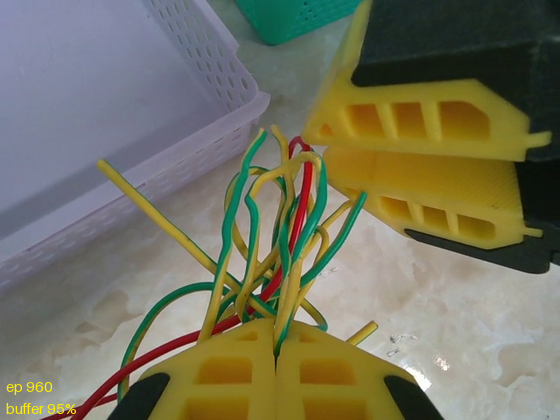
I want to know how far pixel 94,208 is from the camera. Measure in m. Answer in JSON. {"value_m": 0.177}
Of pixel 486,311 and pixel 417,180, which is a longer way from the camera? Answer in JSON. {"value": "pixel 486,311"}
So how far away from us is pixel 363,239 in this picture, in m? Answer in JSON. {"value_m": 0.278}
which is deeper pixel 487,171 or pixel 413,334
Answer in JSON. {"value": "pixel 413,334"}
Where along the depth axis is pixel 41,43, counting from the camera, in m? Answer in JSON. {"value_m": 0.286}
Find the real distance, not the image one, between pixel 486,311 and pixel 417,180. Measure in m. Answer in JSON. {"value_m": 0.235}
